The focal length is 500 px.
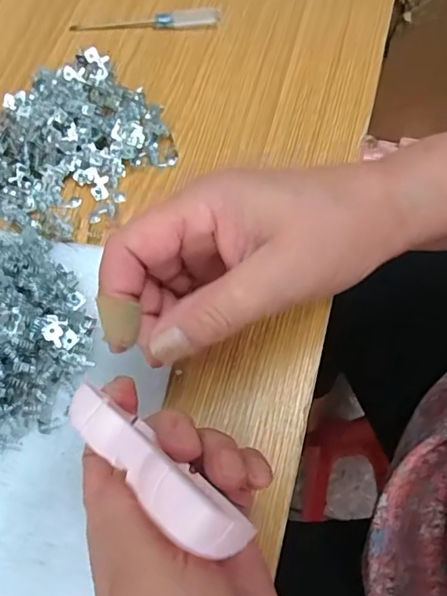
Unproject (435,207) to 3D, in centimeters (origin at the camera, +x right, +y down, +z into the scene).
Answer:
(8.9, -3.8, 22.7)

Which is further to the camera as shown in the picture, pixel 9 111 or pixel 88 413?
pixel 9 111

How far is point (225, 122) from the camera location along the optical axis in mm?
373

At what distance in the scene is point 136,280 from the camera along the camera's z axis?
0.211 meters

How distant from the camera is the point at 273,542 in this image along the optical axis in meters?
0.251

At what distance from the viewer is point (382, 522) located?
0.342m

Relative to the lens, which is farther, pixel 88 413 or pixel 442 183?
pixel 442 183

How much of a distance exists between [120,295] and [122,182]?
162 millimetres

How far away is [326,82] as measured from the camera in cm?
39.2

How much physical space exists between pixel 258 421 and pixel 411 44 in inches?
35.34

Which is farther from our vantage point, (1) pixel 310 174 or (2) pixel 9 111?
(2) pixel 9 111

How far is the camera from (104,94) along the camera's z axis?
1.204ft

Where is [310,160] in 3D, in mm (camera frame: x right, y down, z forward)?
(58, -94, 359)

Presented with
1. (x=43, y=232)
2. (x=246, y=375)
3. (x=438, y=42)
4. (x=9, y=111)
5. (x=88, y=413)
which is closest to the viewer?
(x=88, y=413)

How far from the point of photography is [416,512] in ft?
1.062

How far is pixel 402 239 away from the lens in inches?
8.83

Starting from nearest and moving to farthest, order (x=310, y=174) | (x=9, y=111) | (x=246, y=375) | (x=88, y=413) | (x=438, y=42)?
(x=88, y=413) → (x=310, y=174) → (x=246, y=375) → (x=9, y=111) → (x=438, y=42)

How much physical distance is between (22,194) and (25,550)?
222mm

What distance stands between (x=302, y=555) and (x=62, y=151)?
1.171 feet

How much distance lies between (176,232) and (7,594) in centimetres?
20.2

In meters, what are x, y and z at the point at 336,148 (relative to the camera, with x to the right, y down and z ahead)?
(0.076, -0.102, 0.360)

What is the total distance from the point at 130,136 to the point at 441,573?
33.5cm

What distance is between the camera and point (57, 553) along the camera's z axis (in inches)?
9.76
